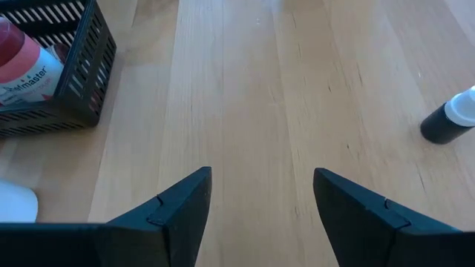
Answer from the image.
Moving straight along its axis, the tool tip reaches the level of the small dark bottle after 3.1 centimetres.
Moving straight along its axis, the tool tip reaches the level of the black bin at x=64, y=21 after 13.0 centimetres.
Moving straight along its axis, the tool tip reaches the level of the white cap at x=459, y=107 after 2.8 centimetres.
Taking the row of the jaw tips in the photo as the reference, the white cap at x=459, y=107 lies above it.
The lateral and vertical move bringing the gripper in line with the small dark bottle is 10.8 centimetres right and 1.8 centimetres up.
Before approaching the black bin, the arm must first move 16.2 centimetres left and 7.8 centimetres up.
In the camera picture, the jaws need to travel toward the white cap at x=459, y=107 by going up.
